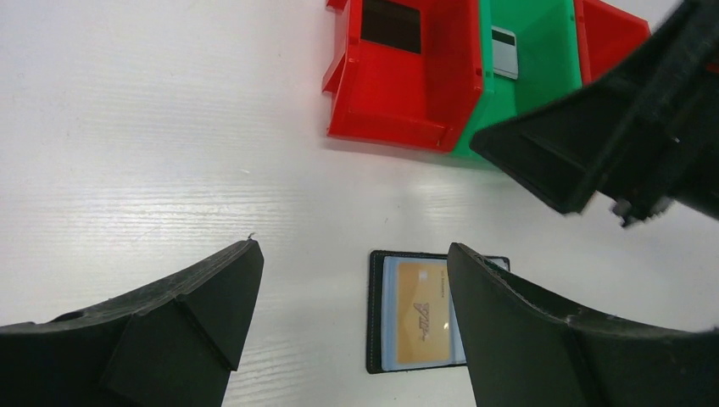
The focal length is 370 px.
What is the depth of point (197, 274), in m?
0.10
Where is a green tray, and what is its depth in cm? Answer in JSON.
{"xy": [543, 85], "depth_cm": 39.3}
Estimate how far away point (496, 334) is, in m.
0.09
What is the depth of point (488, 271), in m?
0.10
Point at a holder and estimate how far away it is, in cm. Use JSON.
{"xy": [376, 314], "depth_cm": 32.1}
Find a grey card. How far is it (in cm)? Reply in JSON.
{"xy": [504, 53], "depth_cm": 42.2}
